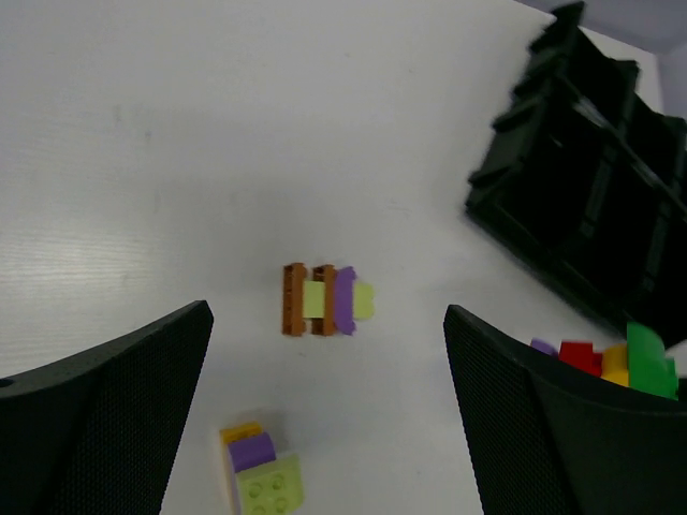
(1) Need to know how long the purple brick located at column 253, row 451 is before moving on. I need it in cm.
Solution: 3.3
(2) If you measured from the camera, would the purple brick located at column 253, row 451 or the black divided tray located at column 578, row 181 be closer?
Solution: purple brick
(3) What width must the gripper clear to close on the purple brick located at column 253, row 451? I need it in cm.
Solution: 2.1
